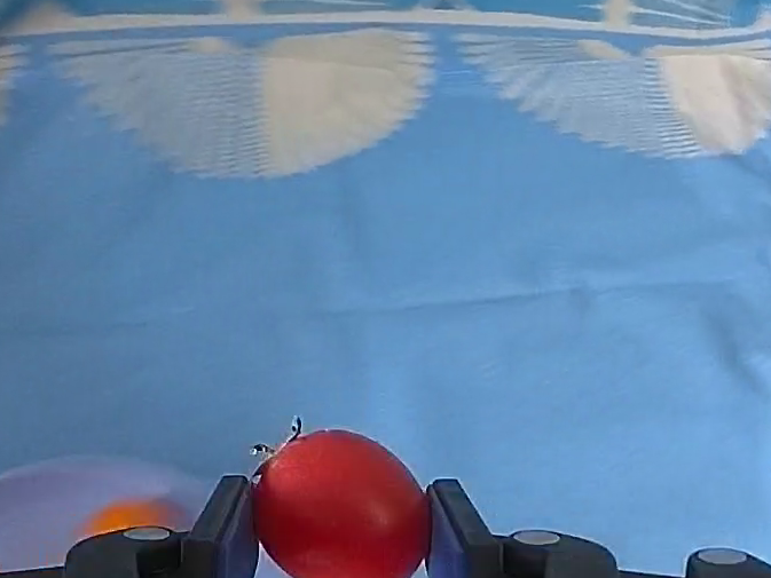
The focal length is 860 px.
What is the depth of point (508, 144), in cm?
55.0
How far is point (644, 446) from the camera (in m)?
0.405
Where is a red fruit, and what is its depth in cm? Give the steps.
Position in the image: (340, 516)
Edges: (292, 576), (389, 452)
Size in pixels = sqrt((389 - 292)**2 + (576 - 452)**2) = 157 px
Actual size ~ 2.7 cm
Depth = focal length * actual size / size in pixels = 860 * 2.7 / 157 = 14.8 cm
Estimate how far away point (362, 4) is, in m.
0.608
